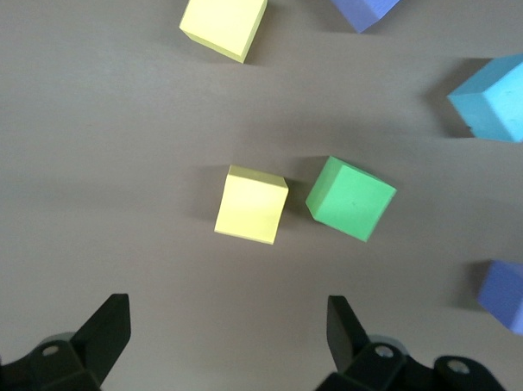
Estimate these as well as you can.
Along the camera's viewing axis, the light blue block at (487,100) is 31 centimeters out.
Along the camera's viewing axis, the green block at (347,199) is 33 centimeters out.
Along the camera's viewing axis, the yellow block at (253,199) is 33 centimeters out.
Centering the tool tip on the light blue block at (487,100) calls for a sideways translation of 23 centimeters right.
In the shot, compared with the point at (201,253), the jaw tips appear lower.
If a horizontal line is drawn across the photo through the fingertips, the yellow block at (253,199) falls above it.
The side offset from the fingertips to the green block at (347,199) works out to 11 centimeters right.
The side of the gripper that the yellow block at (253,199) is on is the right.
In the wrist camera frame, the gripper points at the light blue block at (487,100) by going up.
